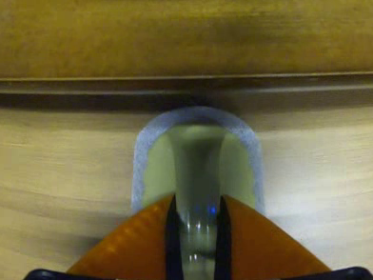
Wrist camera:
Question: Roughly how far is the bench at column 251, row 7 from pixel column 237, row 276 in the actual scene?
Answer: Around 3.5 inches.

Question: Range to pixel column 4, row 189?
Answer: Around 8.0 inches.

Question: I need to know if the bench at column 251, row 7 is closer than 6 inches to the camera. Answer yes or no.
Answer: Yes.

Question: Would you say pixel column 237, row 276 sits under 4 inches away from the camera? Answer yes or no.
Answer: Yes.

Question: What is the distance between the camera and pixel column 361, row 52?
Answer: Around 2.9 inches.

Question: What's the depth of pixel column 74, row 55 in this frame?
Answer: Around 3.3 inches.

